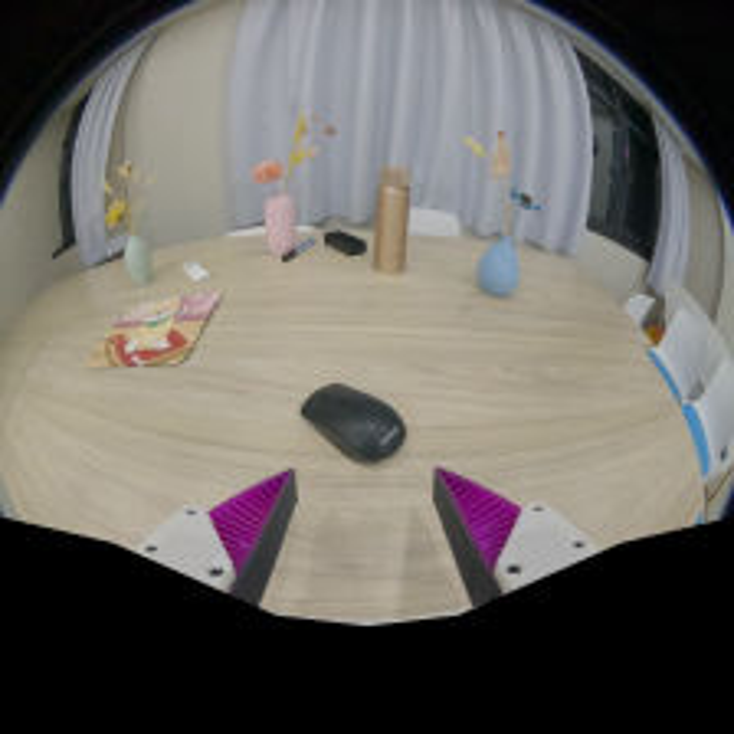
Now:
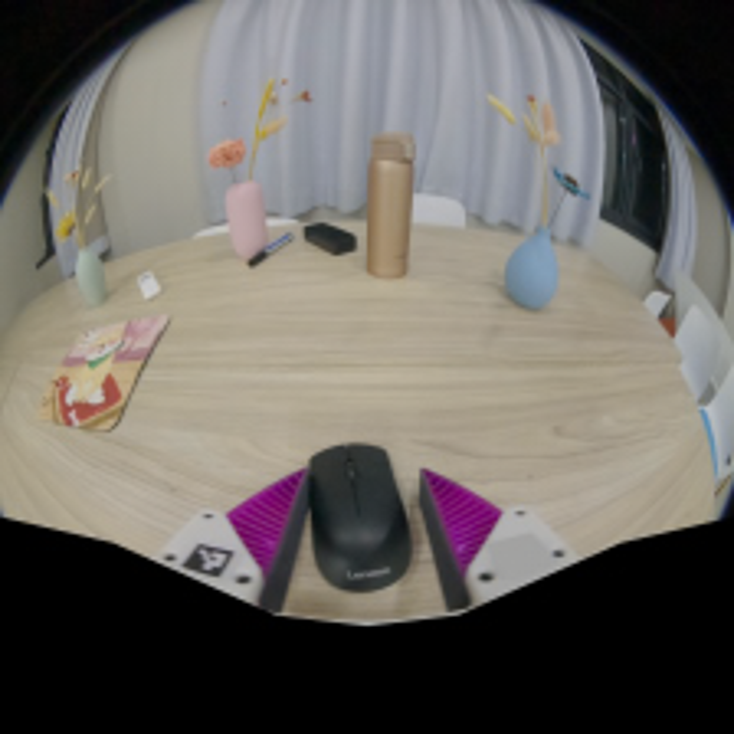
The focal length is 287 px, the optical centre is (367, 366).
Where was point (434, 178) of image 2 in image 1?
[433, 193]
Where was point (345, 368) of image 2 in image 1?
[360, 325]
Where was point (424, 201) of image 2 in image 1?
[423, 214]
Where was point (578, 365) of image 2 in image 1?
[532, 334]
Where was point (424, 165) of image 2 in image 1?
[424, 182]
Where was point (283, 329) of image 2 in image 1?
[315, 302]
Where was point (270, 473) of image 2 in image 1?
[312, 378]
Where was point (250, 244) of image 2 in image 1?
[283, 244]
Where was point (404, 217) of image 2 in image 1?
[402, 229]
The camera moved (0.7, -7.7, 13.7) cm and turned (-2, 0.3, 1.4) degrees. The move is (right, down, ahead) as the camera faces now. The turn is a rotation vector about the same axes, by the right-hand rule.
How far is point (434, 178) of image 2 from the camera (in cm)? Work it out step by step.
In image 1: (433, 193)
Lens distortion: too large to triangulate
Estimated depth ≈ 88.0 cm
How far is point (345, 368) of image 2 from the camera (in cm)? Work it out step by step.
In image 1: (360, 325)
Lens distortion: small
Without the rotation = (360, 325) rotated by (2, -0.3, -1.4) degrees = (357, 315)
Shift in y = 315 − 368 = -53 px
Pixels from centre = 315 − 366 = -51 px
Depth = (focal length × move down − pixels from centre × move ahead) ÷ shift = (287 × (-7.7) − (-51) × 13.7) ÷ (-53) = (-2209.9 − (-698.7)) ÷ (-53) = -1511.2 ÷ (-53) = 28.5 cm
